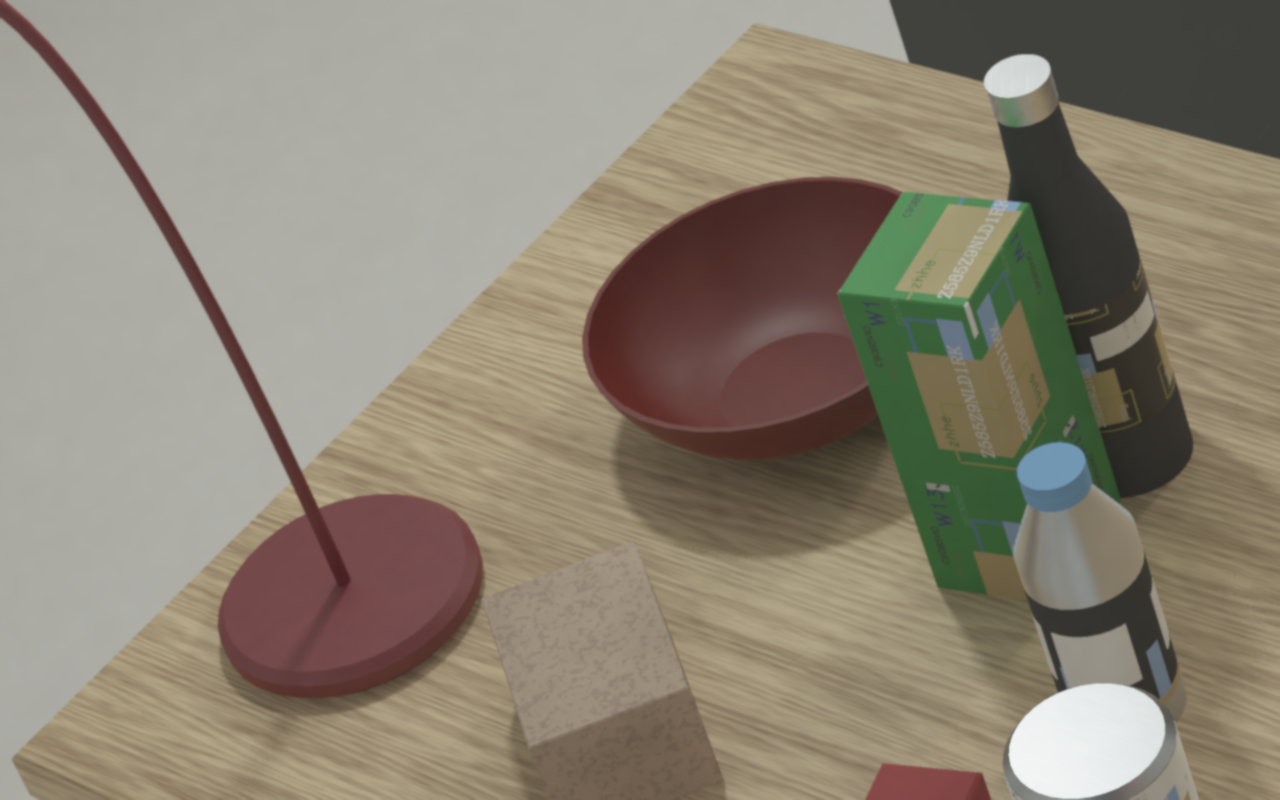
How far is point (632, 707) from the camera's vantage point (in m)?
2.291

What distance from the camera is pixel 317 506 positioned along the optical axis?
2453mm

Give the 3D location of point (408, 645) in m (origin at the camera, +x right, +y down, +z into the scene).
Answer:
(-0.111, 0.117, 2.439)

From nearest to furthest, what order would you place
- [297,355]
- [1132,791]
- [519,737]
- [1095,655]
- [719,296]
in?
[1132,791] < [1095,655] < [519,737] < [719,296] < [297,355]

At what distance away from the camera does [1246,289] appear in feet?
8.152

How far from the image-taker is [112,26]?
13.827 ft

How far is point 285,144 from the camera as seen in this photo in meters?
4.014

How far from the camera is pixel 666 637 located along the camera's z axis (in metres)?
2.320

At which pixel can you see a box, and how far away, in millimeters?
[601,683], 2309 millimeters

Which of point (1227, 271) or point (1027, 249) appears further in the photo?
point (1227, 271)

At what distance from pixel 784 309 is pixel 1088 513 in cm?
39.1

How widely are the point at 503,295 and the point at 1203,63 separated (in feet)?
1.312

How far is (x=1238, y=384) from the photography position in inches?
95.81

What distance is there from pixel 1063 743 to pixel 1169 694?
0.497 ft

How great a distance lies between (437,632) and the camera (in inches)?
96.20

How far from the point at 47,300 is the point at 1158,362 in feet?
5.686

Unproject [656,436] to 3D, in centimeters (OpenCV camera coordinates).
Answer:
(0.8, 1.8, 246.3)

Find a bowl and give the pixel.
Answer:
(741, 321)

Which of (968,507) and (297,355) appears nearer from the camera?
(968,507)
